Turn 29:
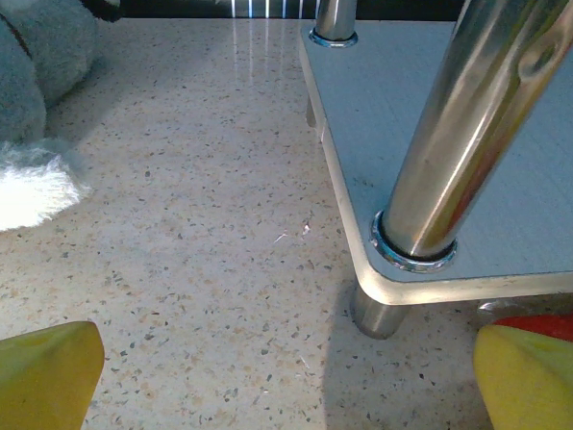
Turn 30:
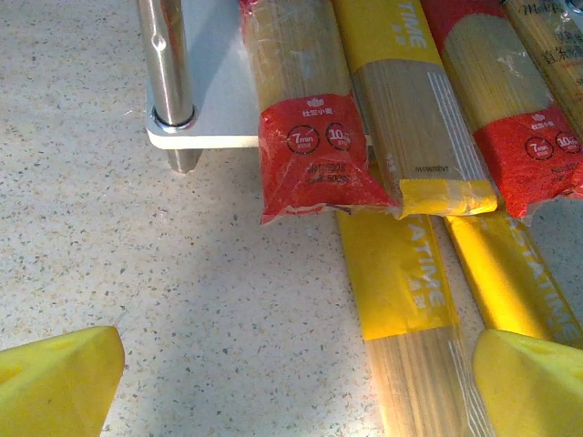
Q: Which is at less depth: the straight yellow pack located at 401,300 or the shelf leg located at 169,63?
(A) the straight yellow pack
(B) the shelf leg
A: B
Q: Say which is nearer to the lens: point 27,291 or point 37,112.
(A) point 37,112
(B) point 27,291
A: B
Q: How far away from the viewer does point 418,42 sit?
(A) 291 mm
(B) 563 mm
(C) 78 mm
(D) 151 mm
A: A
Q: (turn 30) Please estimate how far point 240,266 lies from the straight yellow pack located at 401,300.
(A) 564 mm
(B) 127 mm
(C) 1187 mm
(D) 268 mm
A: B
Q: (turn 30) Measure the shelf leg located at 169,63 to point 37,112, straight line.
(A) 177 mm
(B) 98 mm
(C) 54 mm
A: A
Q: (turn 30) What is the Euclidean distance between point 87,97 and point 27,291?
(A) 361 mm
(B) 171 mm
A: B
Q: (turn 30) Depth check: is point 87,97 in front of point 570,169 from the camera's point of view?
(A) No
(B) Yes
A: A
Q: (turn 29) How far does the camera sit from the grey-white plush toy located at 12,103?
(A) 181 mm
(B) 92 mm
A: A
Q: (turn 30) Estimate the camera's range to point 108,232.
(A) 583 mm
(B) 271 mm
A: B
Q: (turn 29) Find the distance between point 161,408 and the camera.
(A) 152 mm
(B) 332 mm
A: A
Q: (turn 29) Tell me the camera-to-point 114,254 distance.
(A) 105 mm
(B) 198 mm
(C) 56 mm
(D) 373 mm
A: B
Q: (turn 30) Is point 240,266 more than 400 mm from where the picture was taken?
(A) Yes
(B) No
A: B
